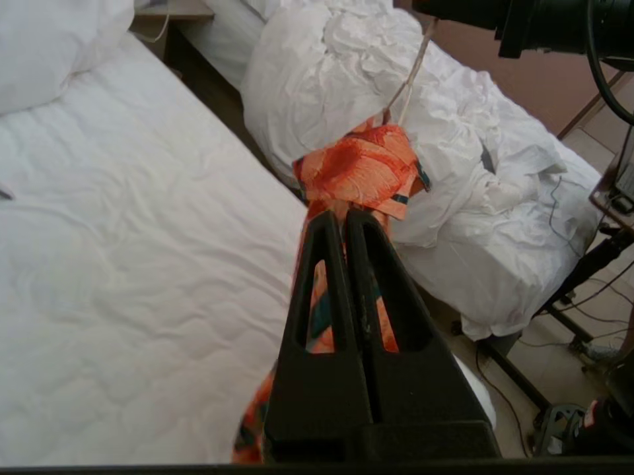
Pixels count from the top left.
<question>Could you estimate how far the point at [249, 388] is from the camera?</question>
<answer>about 0.64m</answer>
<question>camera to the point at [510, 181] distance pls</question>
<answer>about 1.32m</answer>
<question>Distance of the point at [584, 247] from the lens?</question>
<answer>about 1.40m</answer>
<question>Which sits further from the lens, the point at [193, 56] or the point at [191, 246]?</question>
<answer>the point at [193, 56]</answer>
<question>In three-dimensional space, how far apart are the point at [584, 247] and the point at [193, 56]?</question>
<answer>about 1.65m</answer>
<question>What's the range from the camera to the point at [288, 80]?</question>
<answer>about 1.39m</answer>
